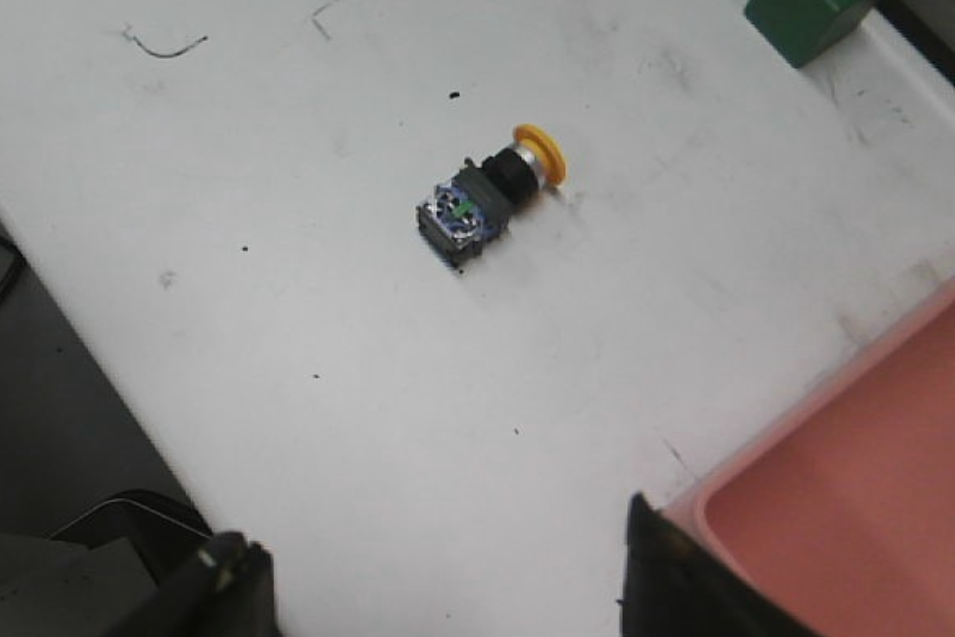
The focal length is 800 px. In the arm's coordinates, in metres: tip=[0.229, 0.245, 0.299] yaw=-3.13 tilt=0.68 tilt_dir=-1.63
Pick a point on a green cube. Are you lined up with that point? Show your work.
Green cube: at (800, 25)
Going straight down, the gripper lands at: (415, 617)
Gap right in the picture ≈ 0.215 m
Gap up in the picture ≈ 0.308 m
Picture right, in the arm's axes = (cos(yaw), sin(yaw)) = (cos(-3.13), sin(-3.13)) = (-1.000, -0.012)
Picture up, in the arm's axes = (-sin(yaw), cos(yaw)) = (0.012, -1.000)
Move = gap right × picture right + gap up × picture up = 0.215 × (-1.000, -0.012) + 0.308 × (0.012, -1.000) = (-0.211, -0.311) m
Target = tip + move = (0.229, 0.245) + (-0.211, -0.311) = (0.018, -0.066) m
Length of the move = √((-0.211)² + (-0.311)²) = 0.376 m
Lined up (within 0.02 m)? 0.376 ≥ 0.02, so no
